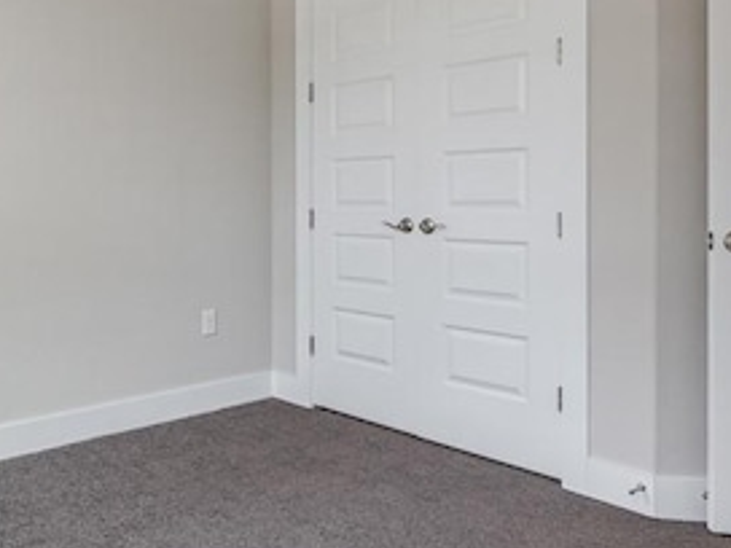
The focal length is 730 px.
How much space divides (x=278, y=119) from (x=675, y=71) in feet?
6.06

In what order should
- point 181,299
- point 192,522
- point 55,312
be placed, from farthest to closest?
point 181,299 > point 55,312 > point 192,522

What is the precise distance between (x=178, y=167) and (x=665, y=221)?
6.53 feet

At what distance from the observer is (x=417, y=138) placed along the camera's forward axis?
327 cm

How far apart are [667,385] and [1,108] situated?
2.60 metres

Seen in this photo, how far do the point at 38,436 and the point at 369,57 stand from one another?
2213 millimetres

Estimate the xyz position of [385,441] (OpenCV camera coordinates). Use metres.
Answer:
(0.05, 0.71, 3.31)

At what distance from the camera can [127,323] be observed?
3.19 metres

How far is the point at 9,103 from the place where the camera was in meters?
2.66

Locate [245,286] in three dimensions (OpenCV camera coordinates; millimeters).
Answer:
(-637, 58, 3737)

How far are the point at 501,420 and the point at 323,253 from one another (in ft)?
3.70

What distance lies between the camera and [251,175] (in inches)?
146

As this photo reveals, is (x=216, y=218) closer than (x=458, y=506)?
No

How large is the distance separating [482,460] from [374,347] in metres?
0.68

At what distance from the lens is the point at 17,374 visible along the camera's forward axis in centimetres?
279

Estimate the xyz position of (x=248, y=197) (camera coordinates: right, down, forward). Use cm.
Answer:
(-62, -40, 371)

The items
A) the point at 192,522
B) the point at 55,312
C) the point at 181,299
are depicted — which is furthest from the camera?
the point at 181,299

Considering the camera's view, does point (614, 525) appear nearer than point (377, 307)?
Yes

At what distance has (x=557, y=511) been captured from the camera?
107 inches

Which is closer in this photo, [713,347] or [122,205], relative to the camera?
[713,347]

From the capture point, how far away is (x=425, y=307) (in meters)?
3.33

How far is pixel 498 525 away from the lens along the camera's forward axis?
2.57 m

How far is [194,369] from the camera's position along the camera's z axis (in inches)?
138
